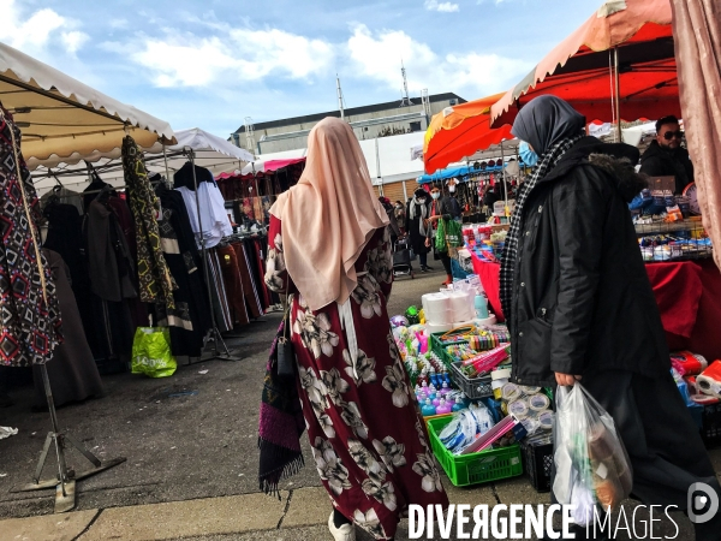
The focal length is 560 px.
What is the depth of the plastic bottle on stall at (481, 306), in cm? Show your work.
Edge pixels: (479, 294), (482, 319)
Real size ~ 23.9 cm
Size in the image = sqrt((482 - 479)**2 + (319 - 294)**2) = 25 px
Depth = focal length * real size / size in the image = 560 * 23.9 / 25 = 535.4 cm
